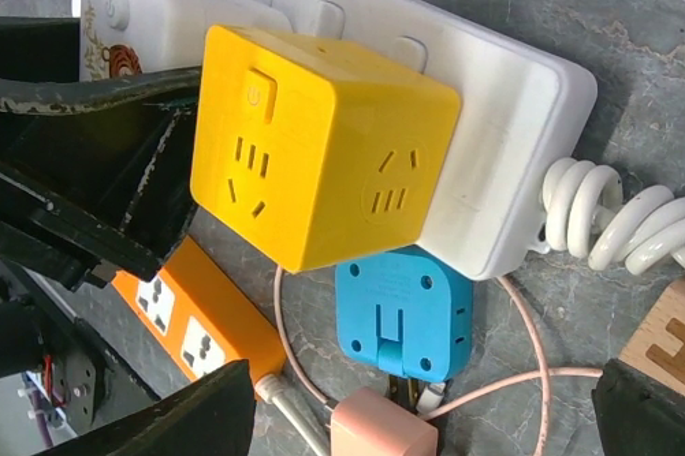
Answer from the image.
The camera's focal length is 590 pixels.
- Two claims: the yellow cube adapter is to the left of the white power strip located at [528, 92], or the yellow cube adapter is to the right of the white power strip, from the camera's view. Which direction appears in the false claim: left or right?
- right
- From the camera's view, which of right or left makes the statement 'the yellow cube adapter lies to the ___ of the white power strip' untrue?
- right
